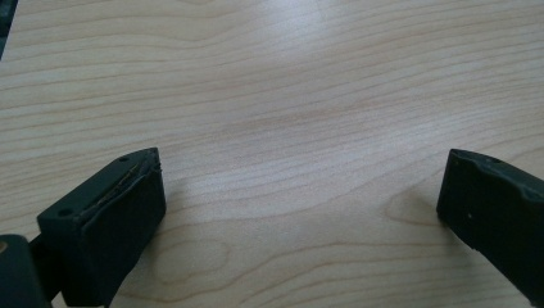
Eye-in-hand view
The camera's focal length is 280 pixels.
Would the spot at pixel (x=318, y=163) be more than 0.046 m from the camera in this shot?
[1] No [2] Yes
-> [2] Yes
From where this photo was taken, how far away is the spot at pixel (x=439, y=141)?
[1] 0.106 m [2] 0.056 m [3] 0.030 m
-> [1] 0.106 m
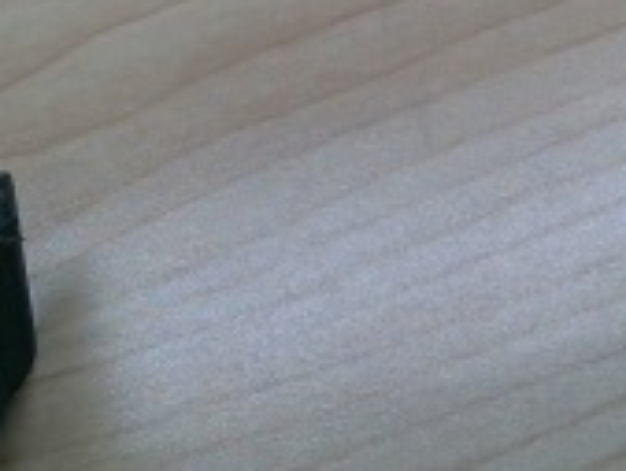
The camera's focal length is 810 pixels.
Would the spot at pixel (x=138, y=127) be more than 0.06 m from the camera in this shot?
[1] Yes [2] No
-> [1] Yes
From where this photo was taken, how far away is the spot at pixel (x=531, y=146)?
[1] 0.273 m [2] 0.170 m [3] 0.106 m
-> [3] 0.106 m
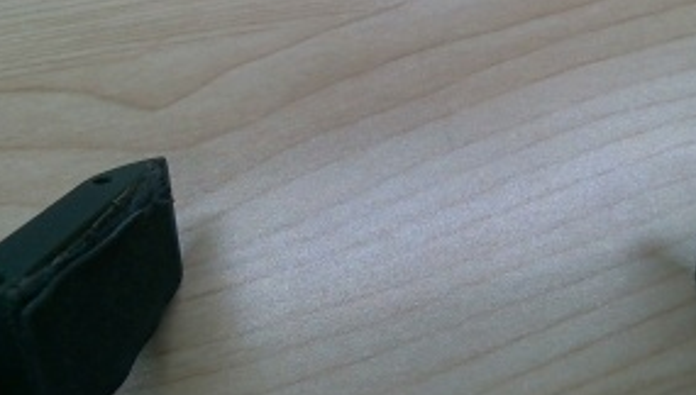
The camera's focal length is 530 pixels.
Would the spot at pixel (x=189, y=306) be more than 0.069 m from the camera in this shot?
[1] Yes [2] No
-> [1] Yes
From where this photo was taken, how far away is the spot at pixel (x=555, y=352)?
[1] 0.090 m [2] 0.045 m
-> [1] 0.090 m
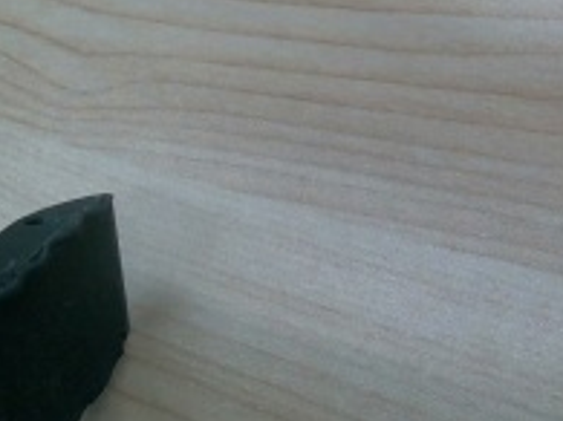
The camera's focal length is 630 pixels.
Would the spot at pixel (x=255, y=93) be more than 0.21 m from the camera in this shot?
[1] No [2] Yes
-> [1] No
From where this photo was taken, how far away is the spot at pixel (x=36, y=390)?
[1] 0.071 m [2] 0.042 m
-> [1] 0.071 m
